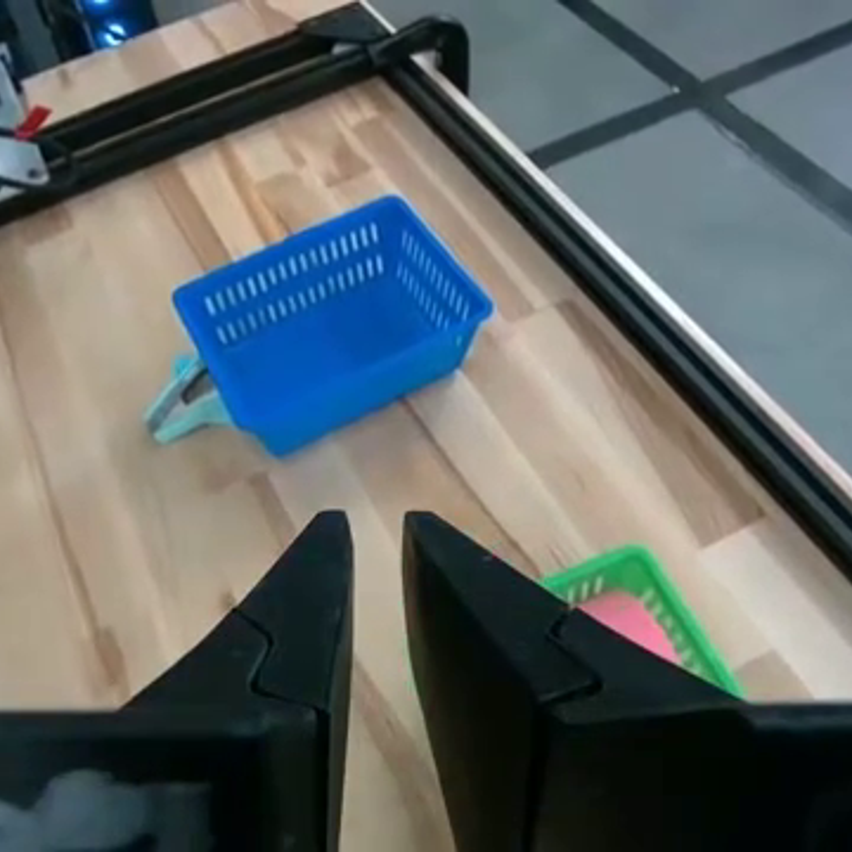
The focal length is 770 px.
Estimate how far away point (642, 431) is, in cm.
43.2
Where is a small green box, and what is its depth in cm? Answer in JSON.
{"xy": [623, 569], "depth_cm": 33.9}
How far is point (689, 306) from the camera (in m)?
1.585
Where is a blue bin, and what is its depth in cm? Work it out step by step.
Location: (334, 320)
Edge pixels: (297, 234), (383, 405)
Size in the image = √((383 - 297)² + (405 - 234)²) = 191 px
Physical size ≈ 12.0 cm
Depth = focal length × physical size / size in the image = 770 × 12.0 / 191 = 48.4 cm
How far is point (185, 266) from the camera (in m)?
0.549
